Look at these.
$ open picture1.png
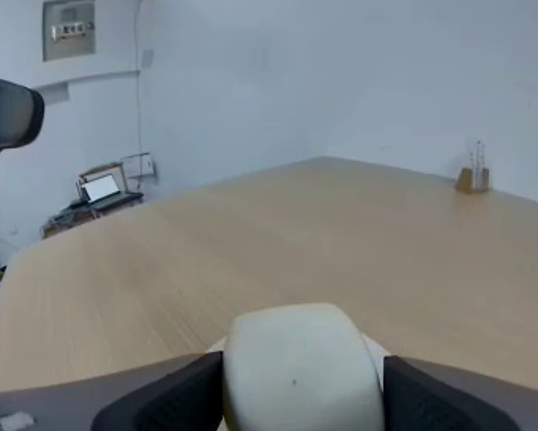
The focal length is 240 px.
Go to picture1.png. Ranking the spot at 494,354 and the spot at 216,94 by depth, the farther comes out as the spot at 216,94.
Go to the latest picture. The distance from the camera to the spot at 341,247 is 0.31 metres.
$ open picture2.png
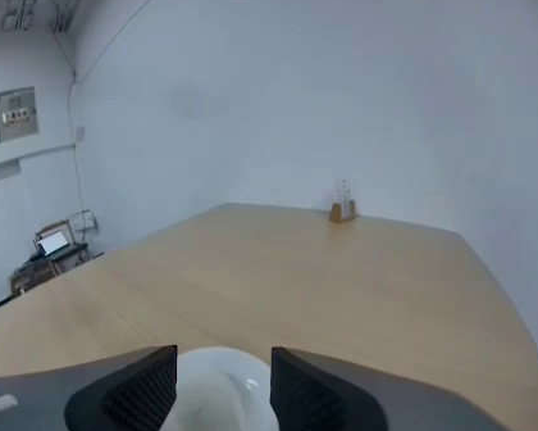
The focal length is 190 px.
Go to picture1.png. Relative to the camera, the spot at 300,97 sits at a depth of 0.89 metres.
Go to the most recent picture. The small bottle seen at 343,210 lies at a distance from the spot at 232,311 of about 0.51 metres.
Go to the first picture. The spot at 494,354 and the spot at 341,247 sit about 0.21 metres from each other.
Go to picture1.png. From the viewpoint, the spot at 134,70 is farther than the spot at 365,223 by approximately 1.48 metres.
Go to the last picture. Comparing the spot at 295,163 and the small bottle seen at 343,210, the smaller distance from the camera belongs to the small bottle seen at 343,210.
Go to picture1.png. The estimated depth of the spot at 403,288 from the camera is 0.22 metres.
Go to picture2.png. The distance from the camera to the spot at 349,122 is 0.65 metres.
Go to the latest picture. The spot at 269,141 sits 0.78 metres from the camera.
